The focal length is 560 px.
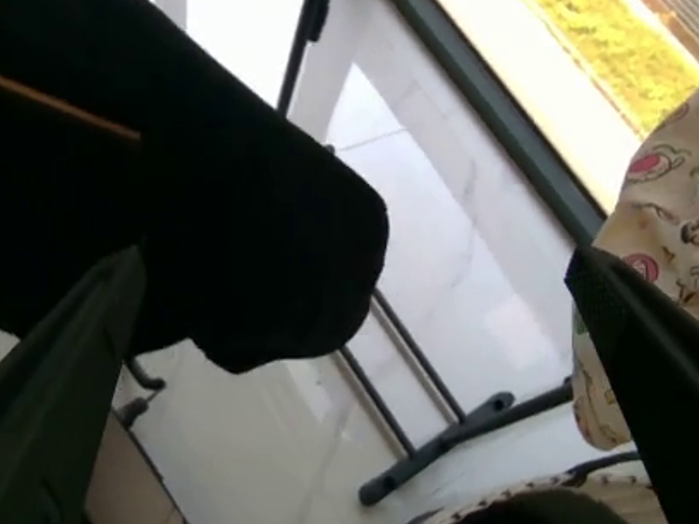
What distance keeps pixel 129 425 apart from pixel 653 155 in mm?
692

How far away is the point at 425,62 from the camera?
1.12 metres

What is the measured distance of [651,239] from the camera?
43.5 cm

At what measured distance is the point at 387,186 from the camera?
99.8cm

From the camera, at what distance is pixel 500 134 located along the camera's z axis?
3.493ft

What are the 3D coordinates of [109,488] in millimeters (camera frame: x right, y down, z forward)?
(-312, 294, 688)

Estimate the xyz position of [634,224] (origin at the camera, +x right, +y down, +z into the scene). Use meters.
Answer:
(0.223, -0.029, 0.449)

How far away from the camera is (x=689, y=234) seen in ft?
1.36

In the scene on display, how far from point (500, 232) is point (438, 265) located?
0.13m

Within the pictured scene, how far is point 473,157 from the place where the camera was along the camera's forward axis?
104.8 centimetres

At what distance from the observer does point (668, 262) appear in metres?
0.42

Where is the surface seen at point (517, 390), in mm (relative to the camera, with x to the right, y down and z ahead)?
(265, 204, 891)

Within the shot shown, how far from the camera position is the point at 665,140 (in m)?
0.47

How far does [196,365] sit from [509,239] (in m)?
0.57

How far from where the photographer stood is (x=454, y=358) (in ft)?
2.96
